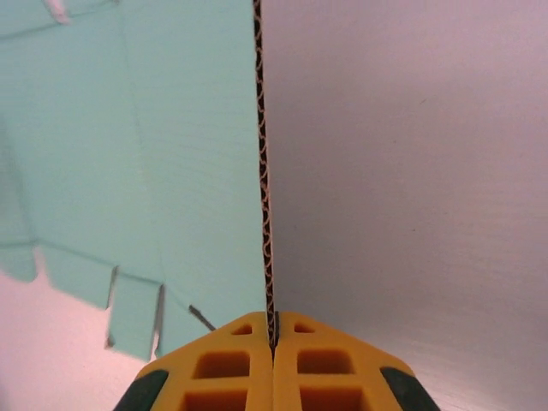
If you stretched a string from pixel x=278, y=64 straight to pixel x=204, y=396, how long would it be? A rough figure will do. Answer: 146 millimeters.
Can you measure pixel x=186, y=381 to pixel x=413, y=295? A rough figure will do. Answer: 82 millimeters.
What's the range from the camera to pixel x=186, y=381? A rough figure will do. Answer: 61 millimeters.
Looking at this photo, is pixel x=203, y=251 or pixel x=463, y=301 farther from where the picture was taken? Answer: Pixel x=203, y=251.
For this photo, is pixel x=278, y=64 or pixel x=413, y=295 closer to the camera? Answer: Pixel x=413, y=295.
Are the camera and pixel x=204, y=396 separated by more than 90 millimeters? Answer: No.
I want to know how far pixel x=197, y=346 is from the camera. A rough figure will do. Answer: 74 millimeters.
